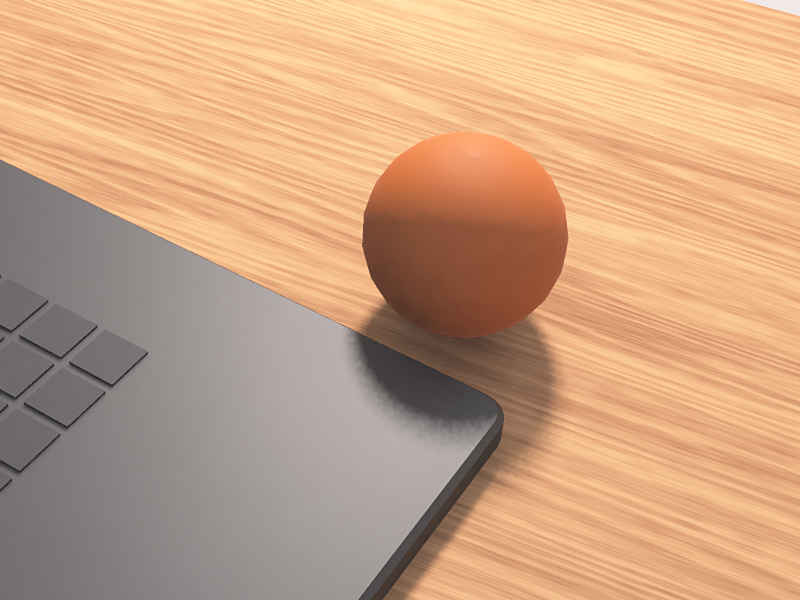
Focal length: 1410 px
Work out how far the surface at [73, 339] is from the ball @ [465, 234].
about 119 mm
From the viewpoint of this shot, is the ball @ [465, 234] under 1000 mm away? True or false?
true
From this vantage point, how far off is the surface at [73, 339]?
about 414 mm
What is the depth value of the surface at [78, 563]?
about 359 mm
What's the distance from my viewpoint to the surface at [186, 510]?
about 373 mm
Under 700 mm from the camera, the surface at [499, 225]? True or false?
true
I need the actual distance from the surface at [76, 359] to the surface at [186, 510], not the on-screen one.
about 64 mm
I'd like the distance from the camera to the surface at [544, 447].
about 412 mm
